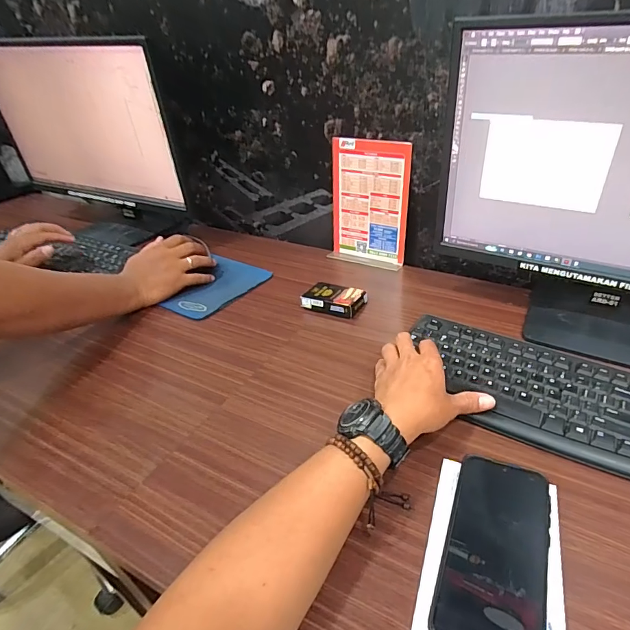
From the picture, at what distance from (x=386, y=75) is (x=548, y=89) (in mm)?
273

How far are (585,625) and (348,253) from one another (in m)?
0.668

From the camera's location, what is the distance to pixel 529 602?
0.887 ft

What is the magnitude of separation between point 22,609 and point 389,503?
1.199 metres

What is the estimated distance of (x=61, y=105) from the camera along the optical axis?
0.936m

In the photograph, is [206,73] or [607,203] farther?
[206,73]

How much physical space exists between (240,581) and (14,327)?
1.449 feet

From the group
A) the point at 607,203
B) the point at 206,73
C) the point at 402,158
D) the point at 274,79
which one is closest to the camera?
the point at 607,203

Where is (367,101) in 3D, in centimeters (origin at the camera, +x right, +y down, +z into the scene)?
(9.1, -34.9, 67.1)

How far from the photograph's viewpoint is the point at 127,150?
2.808 ft

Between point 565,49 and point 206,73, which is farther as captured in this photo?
point 206,73

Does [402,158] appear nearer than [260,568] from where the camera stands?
No

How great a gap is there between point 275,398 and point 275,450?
7.5cm

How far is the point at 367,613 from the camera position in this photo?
296 mm

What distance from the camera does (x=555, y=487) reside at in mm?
346

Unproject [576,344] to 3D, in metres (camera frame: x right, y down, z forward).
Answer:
(0.351, 0.039, 0.494)

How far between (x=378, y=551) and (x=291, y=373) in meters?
0.251

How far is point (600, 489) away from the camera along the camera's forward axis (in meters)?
0.337

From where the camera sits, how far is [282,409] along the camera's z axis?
48.0cm

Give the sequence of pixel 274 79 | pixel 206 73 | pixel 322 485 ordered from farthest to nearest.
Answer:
pixel 206 73 > pixel 274 79 > pixel 322 485

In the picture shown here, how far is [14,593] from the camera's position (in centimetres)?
114.3

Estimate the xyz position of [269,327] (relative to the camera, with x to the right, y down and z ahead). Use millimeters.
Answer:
(-63, 20, 617)

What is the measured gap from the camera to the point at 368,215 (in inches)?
29.75
